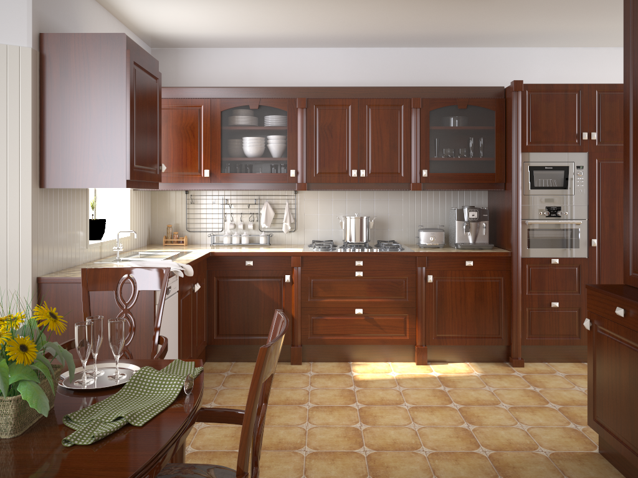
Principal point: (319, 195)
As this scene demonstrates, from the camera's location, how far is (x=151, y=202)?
4.57 meters

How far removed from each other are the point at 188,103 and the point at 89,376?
9.74 ft

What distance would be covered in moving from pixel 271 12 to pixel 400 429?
2678 mm

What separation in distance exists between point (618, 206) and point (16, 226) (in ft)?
12.7

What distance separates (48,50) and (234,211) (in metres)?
2.11

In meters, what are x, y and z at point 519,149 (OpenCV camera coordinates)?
(1.42, -0.33, 3.91)

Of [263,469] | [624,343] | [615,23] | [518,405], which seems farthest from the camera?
[615,23]

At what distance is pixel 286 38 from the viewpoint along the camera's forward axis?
14.1 feet

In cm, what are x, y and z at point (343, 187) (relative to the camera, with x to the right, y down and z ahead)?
(18, -6, 412)

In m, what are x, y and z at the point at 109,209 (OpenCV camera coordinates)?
(-1.54, 0.11, 4.05)

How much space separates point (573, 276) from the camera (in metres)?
3.98

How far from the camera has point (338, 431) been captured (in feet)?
9.31

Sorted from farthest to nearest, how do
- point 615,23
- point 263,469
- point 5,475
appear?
point 615,23
point 263,469
point 5,475

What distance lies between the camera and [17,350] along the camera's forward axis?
1.09m

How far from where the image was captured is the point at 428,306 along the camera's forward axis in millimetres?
3984

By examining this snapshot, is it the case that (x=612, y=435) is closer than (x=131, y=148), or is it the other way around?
(x=612, y=435)

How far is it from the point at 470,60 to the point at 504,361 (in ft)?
7.88

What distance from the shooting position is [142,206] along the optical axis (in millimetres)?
4347

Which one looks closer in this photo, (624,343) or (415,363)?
(624,343)

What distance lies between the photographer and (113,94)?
276 centimetres

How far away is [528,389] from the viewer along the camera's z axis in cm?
344

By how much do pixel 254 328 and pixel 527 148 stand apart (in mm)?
2368

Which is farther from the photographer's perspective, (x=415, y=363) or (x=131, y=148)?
(x=415, y=363)
